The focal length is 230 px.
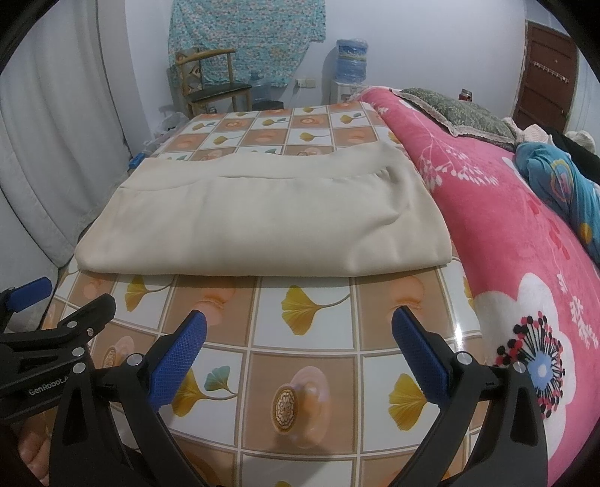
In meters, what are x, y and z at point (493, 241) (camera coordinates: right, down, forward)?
(0.252, -0.010, 0.218)

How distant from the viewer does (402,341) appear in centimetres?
9.1

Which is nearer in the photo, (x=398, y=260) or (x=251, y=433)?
(x=251, y=433)

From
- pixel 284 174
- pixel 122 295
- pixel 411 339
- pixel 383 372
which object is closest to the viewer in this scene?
pixel 411 339

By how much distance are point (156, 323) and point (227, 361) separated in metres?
0.089

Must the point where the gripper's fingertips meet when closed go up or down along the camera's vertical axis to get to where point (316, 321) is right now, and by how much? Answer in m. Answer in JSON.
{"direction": "down", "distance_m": 0.030}

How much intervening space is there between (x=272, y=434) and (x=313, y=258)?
16.7 cm

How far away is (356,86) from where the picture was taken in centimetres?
145.8

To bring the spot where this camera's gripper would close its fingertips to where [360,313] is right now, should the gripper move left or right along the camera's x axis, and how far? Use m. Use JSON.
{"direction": "right", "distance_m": 0.059}

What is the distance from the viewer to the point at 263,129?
1.633ft

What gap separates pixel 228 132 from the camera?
0.501 meters

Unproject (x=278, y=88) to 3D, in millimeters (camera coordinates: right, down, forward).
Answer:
(-163, -1379, 1653)

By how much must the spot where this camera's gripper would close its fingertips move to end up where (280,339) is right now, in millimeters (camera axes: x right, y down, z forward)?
(-16, 44, 67)

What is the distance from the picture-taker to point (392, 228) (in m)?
0.243

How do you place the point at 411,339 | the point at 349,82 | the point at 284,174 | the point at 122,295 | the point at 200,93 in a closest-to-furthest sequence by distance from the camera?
1. the point at 411,339
2. the point at 122,295
3. the point at 284,174
4. the point at 200,93
5. the point at 349,82

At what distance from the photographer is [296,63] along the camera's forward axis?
1483 mm

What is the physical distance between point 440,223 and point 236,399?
0.281m

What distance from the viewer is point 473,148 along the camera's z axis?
42.1cm

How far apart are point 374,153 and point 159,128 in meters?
1.821

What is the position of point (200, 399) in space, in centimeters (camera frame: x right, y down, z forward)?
(-8.5, 13.3, 16.0)

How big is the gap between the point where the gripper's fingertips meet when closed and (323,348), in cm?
8.1

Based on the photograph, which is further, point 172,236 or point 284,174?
point 284,174

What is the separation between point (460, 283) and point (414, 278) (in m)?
0.059

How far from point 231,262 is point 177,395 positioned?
14.1 centimetres

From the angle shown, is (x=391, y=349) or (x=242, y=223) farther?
(x=242, y=223)

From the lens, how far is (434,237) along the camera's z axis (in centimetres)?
22.8

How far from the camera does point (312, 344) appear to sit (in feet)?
0.627
